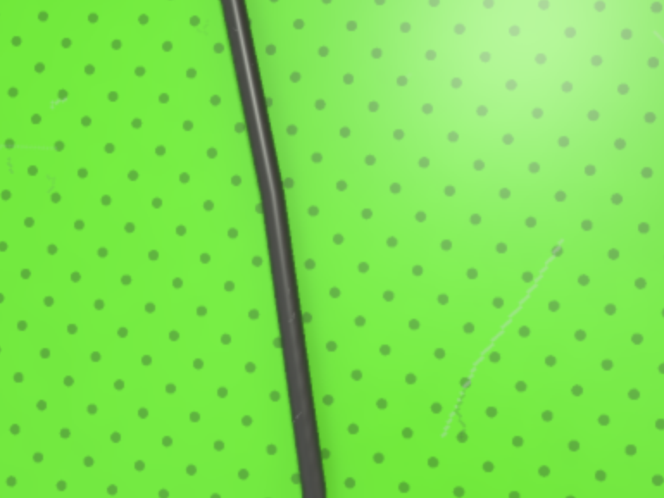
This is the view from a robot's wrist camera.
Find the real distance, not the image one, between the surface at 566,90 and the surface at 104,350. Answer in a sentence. They're about 11.7 centimeters apart.
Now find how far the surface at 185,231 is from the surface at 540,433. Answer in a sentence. They're about 9.0 centimeters apart.
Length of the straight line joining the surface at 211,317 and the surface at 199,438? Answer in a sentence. That's roughly 2.7 centimeters.
